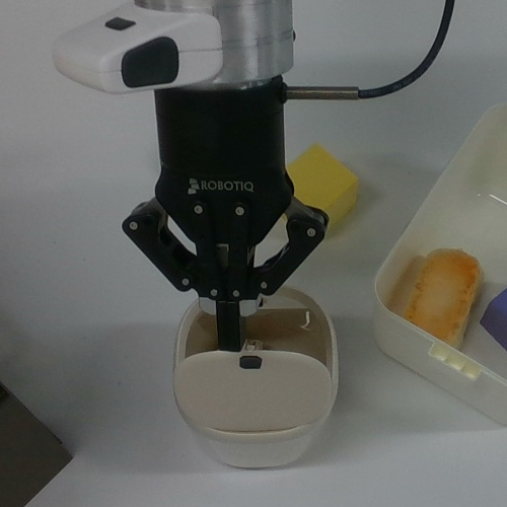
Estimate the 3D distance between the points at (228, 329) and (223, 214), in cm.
8.1
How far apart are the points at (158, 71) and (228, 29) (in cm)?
4.3
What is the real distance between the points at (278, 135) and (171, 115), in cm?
6.2
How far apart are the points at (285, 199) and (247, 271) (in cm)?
5.2
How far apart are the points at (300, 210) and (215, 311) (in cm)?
9.0
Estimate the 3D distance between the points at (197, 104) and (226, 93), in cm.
4.6
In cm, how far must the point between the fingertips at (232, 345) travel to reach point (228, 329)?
1.7
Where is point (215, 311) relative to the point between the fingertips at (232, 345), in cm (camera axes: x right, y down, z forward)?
-0.9, -2.3, -1.6
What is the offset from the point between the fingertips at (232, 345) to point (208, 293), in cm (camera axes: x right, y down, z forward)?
-1.3, -3.5, -2.7
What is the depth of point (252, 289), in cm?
56.7
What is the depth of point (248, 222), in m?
0.536
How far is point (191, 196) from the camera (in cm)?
54.3
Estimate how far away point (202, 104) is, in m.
0.493
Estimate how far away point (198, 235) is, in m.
0.546
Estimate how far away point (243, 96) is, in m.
0.502
